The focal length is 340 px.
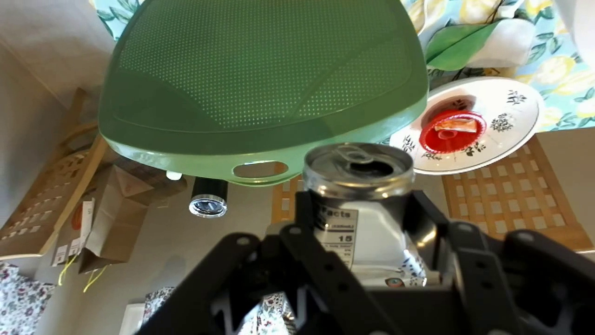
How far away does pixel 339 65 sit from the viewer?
0.26m

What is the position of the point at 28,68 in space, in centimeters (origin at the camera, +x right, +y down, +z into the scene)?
(-131.3, -49.3, 165.1)

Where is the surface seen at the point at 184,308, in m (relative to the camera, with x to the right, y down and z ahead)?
(-0.030, 0.035, 0.087)

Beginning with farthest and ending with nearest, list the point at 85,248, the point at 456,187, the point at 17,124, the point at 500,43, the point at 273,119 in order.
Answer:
the point at 17,124 > the point at 85,248 > the point at 456,187 > the point at 500,43 > the point at 273,119

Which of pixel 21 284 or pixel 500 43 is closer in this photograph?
pixel 500 43

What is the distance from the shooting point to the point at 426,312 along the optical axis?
0.09 meters

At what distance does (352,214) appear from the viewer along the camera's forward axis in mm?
156

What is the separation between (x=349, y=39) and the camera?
0.27 metres

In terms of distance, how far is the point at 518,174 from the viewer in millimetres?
1201

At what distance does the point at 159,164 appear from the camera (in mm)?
279

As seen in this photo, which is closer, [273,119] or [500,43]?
[273,119]

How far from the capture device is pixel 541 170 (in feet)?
3.90

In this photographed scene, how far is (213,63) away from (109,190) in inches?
55.38

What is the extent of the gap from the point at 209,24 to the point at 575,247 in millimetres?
1251

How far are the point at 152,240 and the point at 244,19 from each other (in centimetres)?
188.8

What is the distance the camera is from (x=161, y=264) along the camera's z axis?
1827mm

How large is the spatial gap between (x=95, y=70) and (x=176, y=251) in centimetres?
100.4
